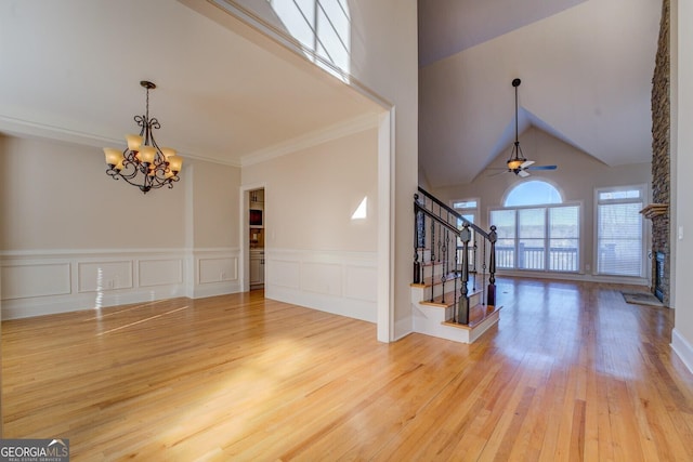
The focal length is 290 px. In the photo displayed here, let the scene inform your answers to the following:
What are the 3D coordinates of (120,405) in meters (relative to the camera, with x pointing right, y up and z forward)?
(-1.50, -1.16, 1.96)

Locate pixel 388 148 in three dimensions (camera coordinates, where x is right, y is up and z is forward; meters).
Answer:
(0.43, 0.85, 3.04)

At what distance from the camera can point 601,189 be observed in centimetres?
700

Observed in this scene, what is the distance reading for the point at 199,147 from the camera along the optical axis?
17.3 ft

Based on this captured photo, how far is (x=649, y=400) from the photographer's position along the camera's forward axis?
1.95 meters

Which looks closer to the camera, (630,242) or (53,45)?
(53,45)

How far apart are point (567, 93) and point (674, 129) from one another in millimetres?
2647

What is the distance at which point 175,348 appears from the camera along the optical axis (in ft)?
9.59

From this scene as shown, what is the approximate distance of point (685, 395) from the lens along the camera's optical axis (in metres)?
2.00

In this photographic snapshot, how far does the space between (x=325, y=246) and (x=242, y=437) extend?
3.00 m

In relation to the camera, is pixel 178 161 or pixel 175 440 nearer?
pixel 175 440

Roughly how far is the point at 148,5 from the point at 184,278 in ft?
14.8

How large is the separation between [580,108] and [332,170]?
5.59 meters

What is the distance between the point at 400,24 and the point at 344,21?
1.09 metres

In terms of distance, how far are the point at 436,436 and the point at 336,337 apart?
1746 mm

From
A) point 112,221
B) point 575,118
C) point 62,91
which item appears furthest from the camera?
point 575,118

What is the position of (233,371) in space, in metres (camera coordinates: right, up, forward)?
(-0.93, -1.16, 2.43)

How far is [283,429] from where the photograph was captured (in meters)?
1.70

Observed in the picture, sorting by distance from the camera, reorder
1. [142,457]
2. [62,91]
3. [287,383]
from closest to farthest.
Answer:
[142,457] → [287,383] → [62,91]

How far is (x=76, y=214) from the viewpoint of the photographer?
14.6ft

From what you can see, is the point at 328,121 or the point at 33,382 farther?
the point at 328,121

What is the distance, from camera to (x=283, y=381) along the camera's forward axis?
2.26 meters

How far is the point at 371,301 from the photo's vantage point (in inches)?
154
